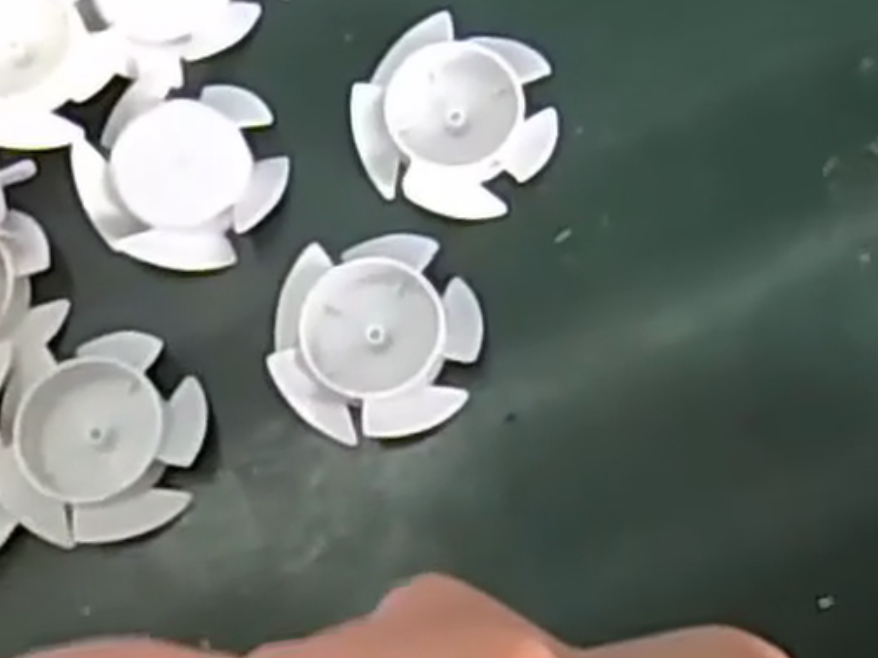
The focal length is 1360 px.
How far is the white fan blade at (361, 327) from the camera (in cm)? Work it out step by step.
Edge pixels: (274, 339), (484, 339)
Actual size ≈ 4.2 cm
Size in the image = 484 - 274 = 210 px
Depth = focal length × actual size / size in the image = 1360 × 4.2 / 210 = 27.2 cm
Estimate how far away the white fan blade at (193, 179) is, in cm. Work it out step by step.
Edge pixels: (72, 179), (288, 179)
Actual size ≈ 4.5 cm
Size in the image = 288 - 72 = 216 px
Depth = focal length × actual size / size in the image = 1360 × 4.5 / 216 = 28.3 cm
